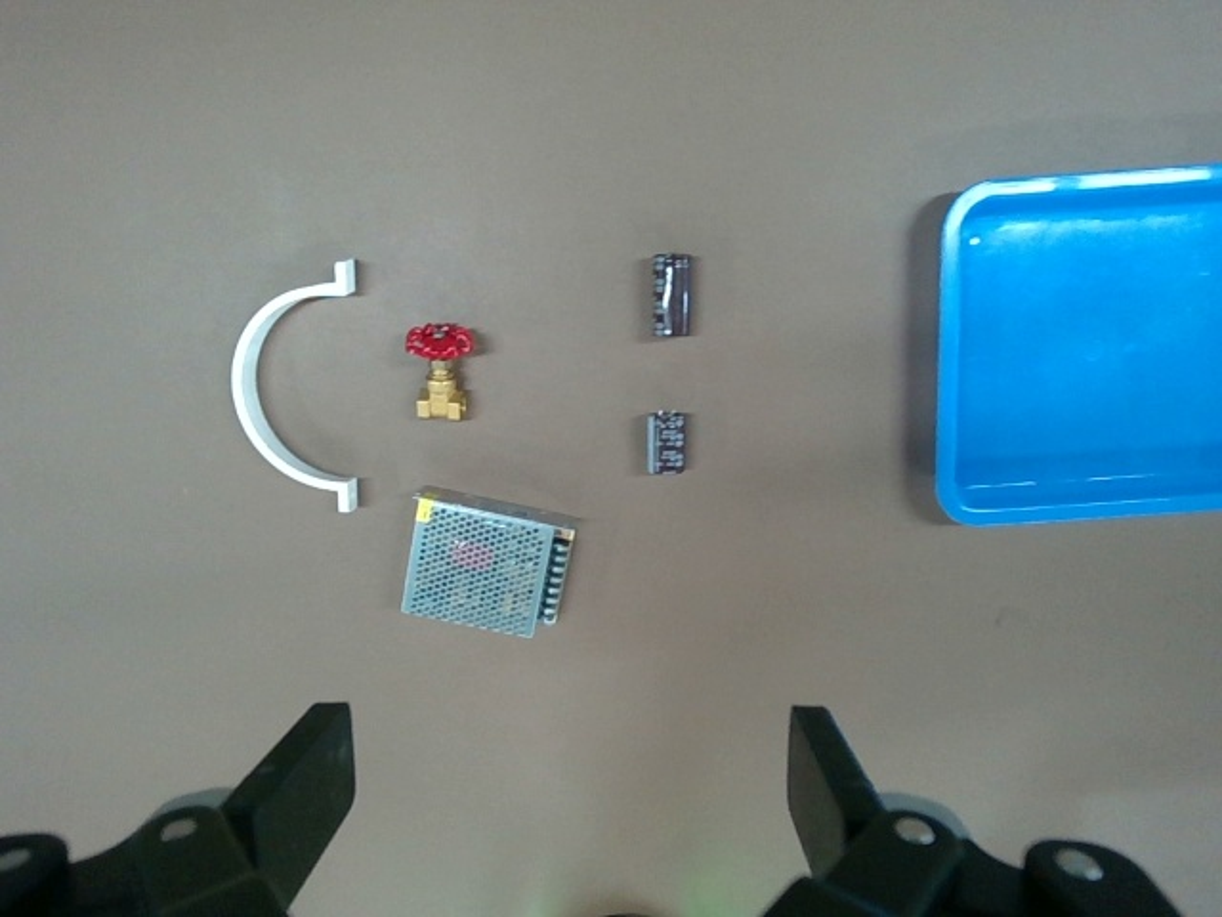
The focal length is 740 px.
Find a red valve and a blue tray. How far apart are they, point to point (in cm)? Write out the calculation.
Red valve: pixel (434, 342), depth ≈ 56.0 cm
Blue tray: pixel (1079, 362), depth ≈ 59.4 cm
Offset in the image plane ≈ 51.3 cm
Depth offset = 59.4 - 56.0 = 3.4 cm
Distance = √(offset in the image plane² + depth offset²) = √(51.3² + 3.4²) = 51.4 cm
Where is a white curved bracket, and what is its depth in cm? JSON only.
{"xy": [243, 377], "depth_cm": 58.5}
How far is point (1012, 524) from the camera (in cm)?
62.5
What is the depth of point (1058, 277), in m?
0.580
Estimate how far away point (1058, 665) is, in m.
0.653
